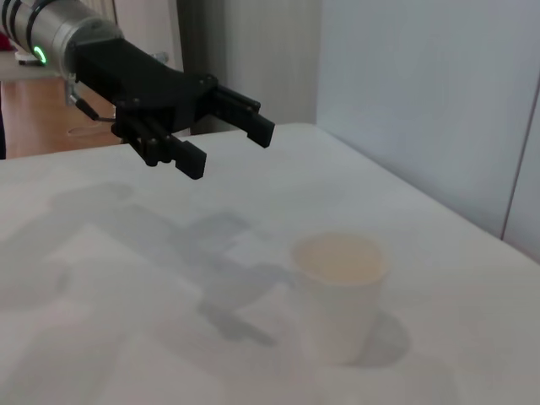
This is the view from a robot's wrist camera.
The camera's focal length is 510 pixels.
### Is the spot at 148,16 farther from the camera than the spot at 430,122, or is it the other way around?
the spot at 148,16

### Is the spot at 300,256 farther from the camera than the spot at 479,87, or is it the other way around?
the spot at 479,87

### Is the spot at 203,13 farther from the camera than the spot at 345,321, or is it the other way around?
the spot at 203,13

### Taking 200 millimetres as the threshold, is the spot at 460,358 beyond it from the camera? Answer yes or no.
yes

